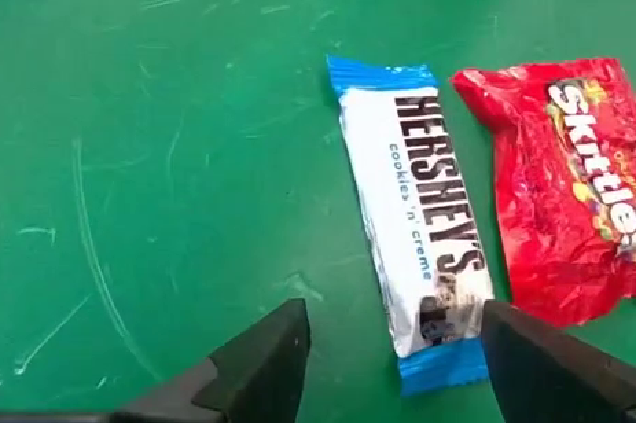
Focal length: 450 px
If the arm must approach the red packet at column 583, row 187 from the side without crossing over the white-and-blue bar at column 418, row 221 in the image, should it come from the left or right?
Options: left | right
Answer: right
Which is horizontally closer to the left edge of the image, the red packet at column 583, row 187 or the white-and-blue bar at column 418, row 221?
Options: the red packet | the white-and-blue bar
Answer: the white-and-blue bar
